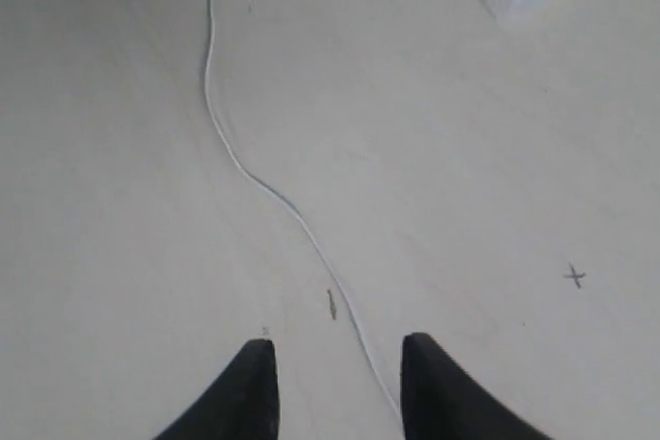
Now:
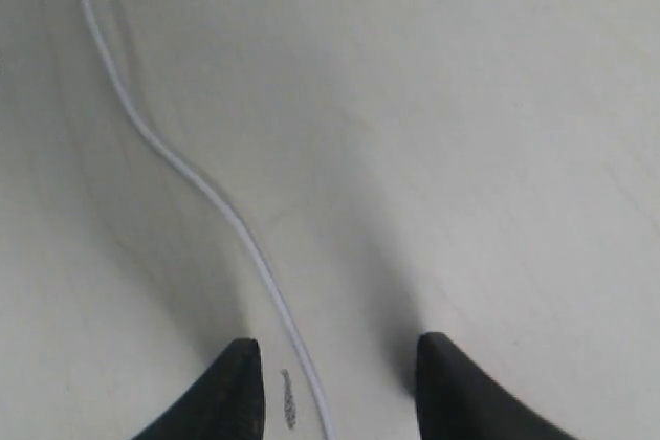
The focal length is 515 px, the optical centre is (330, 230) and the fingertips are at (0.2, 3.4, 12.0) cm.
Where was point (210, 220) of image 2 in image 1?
[283, 217]
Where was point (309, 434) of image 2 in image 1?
[344, 321]
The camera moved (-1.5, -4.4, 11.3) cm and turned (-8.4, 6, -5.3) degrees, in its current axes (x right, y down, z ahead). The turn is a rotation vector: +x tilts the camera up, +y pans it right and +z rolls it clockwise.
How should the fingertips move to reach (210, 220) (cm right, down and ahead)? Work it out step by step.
In image 1: (283, 217)
Lens distortion: small
With the camera's turn undone = (283, 217) rotated by (8.4, -6, 5.3) degrees = (232, 133)
Shift in y = 133 - 220 = -87 px
Pixels from centre = 133 - 230 = -97 px
Depth = (focal length * move down - pixels from centre * move ahead) / shift = (515 * (-4.4) - (-97) * 11.3) / (-87) = (-2266 - (-1096.1)) / (-87) = -1169.9 / (-87) = 13.4 cm
Right of the camera = (x - centre x) * depth / focal length = (210 - 330) * 13.4 / 515 = -3.1 cm
Down from the camera = (y - centre y) * depth / focal length = (220 - 230) * 13.4 / 515 = -0.3 cm
From the fingertips = (right, down, depth) - fingertips = (-3.1, -0.3, 13.4) - (0.2, 3.4, 12.0) = (-3.3, -3.7, 1.4) cm
If I closed now, would that point be between the fingertips? no
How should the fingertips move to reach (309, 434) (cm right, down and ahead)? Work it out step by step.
In image 1: (344, 321)
Lens distortion: small
With the camera's turn undone = (344, 321) rotated by (8.4, -6, 5.3) degrees = (285, 243)
Shift in y = 243 - 434 = -191 px
Pixels from centre = 243 - 230 = 13 px
Depth = (focal length * move down - pixels from centre * move ahead) / shift = (515 * (-4.4) - 13 * 11.3) / (-191) = (-2266 - 146.9) / (-191) = -2412.9 / (-191) = 12.6 cm
Right of the camera = (x - centre x) * depth / focal length = (309 - 330) * 12.6 / 515 = -0.5 cm
Down from the camera = (y - centre y) * depth / focal length = (434 - 230) * 12.6 / 515 = 5.0 cm
From the fingertips = (right, down, depth) - fingertips = (-0.5, 5.0, 12.6) - (0.2, 3.4, 12.0) = (-0.7, 1.6, 0.6) cm
If I closed now, would that point be between the fingertips? maybe
